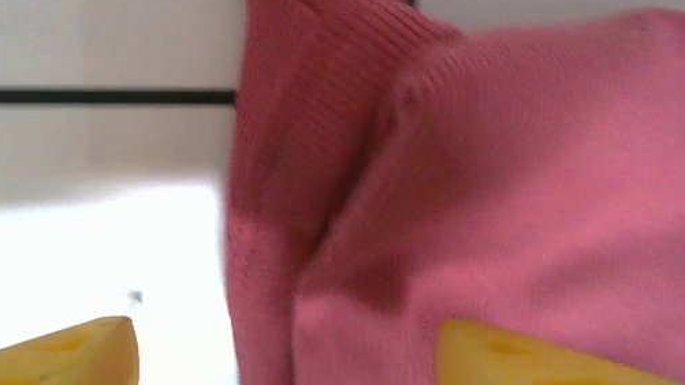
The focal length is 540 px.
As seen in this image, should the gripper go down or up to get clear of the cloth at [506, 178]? Down.
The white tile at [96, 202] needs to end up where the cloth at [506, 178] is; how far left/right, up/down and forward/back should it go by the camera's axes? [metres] Right by 0.088 metres, up by 0.006 metres, back by 0.012 metres.
